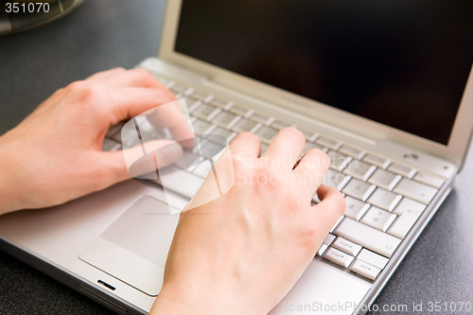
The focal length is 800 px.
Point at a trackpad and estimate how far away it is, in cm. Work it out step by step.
Pixel: (135, 245)
Edges: (112, 275), (167, 205)
Size in pixels = √((167 − 112)² + (275 − 205)²) = 89 px
Actual size ≈ 5.8 cm
Depth = focal length × actual size / size in pixels = 800 × 5.8 / 89 = 52.1 cm
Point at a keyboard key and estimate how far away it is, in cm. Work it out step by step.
Pixel: (367, 236)
Edges: (337, 226), (395, 248)
Size in pixels = √((395 − 337)² + (248 − 226)²) = 62 px
Actual size ≈ 4.1 cm
Depth = focal length × actual size / size in pixels = 800 × 4.1 / 62 = 52.9 cm
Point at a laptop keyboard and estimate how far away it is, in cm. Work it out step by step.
Pixel: (349, 173)
Edges: (111, 128), (411, 224)
Size in pixels = √((411 − 111)² + (224 − 128)²) = 315 px
Actual size ≈ 21.9 cm
Depth = focal length × actual size / size in pixels = 800 × 21.9 / 315 = 55.6 cm
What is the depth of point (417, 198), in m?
0.548
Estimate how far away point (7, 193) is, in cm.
51.9
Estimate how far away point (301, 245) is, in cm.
48.4
